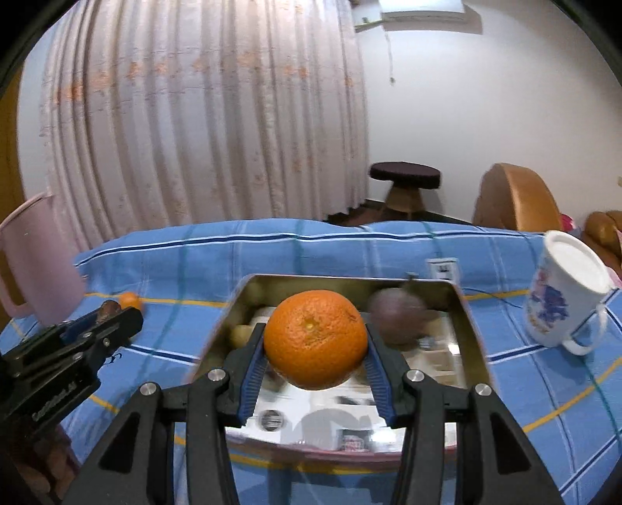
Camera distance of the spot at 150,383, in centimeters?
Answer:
6.2 cm
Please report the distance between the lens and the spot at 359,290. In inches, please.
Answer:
8.6 in
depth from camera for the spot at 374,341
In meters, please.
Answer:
0.096 m
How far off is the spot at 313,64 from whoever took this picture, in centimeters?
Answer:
130.3 cm
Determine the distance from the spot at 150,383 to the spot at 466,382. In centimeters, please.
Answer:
21.0 cm
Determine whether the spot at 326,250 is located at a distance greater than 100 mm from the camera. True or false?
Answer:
True
